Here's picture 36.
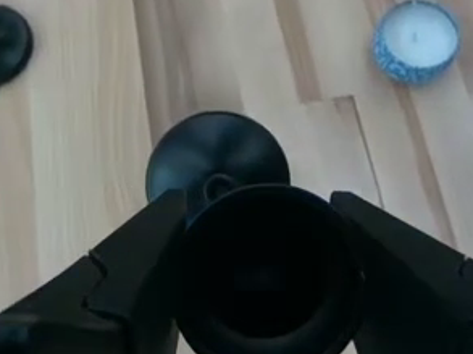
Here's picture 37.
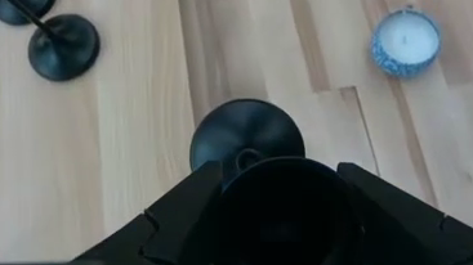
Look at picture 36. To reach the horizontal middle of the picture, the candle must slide left.
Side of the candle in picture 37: right.
